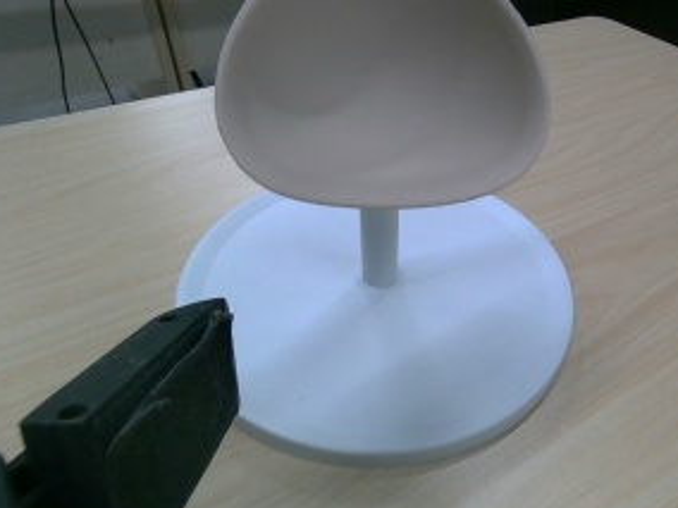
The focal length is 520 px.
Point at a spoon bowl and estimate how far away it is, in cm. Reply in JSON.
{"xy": [383, 101], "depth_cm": 14.2}
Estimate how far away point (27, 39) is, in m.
1.099
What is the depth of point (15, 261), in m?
0.279
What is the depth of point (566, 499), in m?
0.207
